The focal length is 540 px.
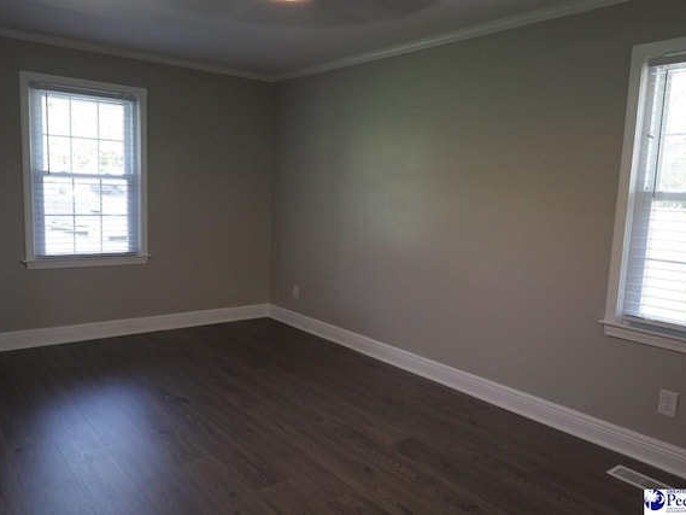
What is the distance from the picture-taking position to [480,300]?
351cm

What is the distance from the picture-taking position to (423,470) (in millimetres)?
2597

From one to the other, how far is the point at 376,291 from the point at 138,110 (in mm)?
2478

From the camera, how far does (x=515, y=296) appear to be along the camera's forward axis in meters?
3.31

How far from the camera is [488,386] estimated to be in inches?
137

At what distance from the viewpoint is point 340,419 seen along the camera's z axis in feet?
10.3

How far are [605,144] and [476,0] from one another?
103 cm

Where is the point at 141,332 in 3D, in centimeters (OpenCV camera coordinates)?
(-176, 65, 467)

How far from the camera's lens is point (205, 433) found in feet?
9.47

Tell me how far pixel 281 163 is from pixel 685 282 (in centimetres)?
359

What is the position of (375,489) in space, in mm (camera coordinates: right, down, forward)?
(146, 1043, 2425)

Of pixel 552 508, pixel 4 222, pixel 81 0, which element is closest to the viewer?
pixel 552 508

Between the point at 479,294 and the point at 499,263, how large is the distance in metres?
0.26

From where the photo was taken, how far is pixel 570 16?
2.94 m

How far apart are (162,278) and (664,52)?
4006 mm

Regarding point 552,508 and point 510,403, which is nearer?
point 552,508

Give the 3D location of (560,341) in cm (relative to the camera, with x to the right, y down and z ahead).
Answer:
(124, 48, 310)

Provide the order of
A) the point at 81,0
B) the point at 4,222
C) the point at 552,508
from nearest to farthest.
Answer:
the point at 552,508
the point at 81,0
the point at 4,222

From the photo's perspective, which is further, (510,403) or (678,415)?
(510,403)

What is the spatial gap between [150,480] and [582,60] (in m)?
3.02

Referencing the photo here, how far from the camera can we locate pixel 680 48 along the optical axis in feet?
8.31

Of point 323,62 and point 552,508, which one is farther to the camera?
point 323,62

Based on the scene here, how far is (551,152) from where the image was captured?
3069 mm
